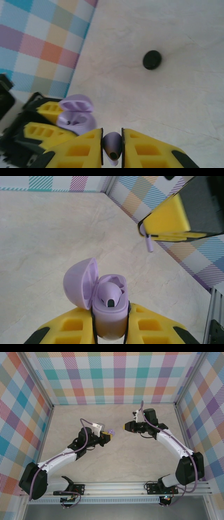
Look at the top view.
gripper opening for the round black disc at (152, 60):
4.8 cm
